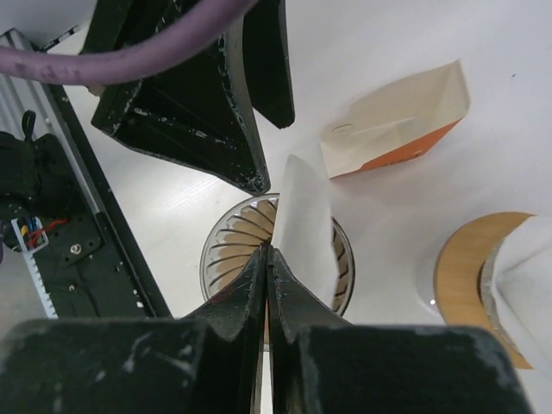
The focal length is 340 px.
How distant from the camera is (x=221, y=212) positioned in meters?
0.453

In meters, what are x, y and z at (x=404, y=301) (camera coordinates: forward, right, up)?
(0.403, 0.155, -0.110)

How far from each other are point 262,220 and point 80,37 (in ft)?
1.671

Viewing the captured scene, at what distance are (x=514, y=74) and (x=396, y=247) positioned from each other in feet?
0.883

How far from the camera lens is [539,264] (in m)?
0.241

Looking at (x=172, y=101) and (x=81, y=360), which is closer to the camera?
(x=81, y=360)

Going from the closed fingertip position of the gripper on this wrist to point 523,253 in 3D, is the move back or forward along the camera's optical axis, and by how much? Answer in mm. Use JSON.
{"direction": "forward", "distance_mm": 90}

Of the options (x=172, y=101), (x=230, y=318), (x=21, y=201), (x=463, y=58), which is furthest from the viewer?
(x=463, y=58)

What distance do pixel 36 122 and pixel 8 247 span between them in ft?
0.638

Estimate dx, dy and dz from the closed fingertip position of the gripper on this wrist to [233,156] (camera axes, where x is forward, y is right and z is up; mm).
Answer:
(8, -16, 45)

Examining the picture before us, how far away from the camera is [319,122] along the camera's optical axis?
454 mm

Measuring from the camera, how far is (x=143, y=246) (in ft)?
1.513

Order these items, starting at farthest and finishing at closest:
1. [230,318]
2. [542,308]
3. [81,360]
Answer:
[542,308] > [230,318] > [81,360]

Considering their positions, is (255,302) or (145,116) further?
(145,116)

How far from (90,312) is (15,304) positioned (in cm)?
12.0

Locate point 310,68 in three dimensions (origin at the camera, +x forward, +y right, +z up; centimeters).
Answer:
(46.8, 4.9, 19.6)

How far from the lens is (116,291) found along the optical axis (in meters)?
0.453

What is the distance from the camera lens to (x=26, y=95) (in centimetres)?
53.0

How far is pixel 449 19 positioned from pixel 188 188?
0.422 m

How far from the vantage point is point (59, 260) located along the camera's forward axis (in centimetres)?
46.8

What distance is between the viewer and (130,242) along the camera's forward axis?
18.47 inches

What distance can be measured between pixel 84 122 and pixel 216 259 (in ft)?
1.282

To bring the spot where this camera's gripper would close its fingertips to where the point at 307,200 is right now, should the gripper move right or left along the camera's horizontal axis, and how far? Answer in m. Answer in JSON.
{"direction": "right", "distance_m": 0.023}

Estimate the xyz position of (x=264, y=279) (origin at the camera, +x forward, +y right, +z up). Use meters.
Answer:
(0.105, -0.004, -0.022)

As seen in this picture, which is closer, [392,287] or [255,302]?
[255,302]

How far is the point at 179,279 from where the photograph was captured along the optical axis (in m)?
0.447

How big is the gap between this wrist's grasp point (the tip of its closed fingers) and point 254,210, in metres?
0.108
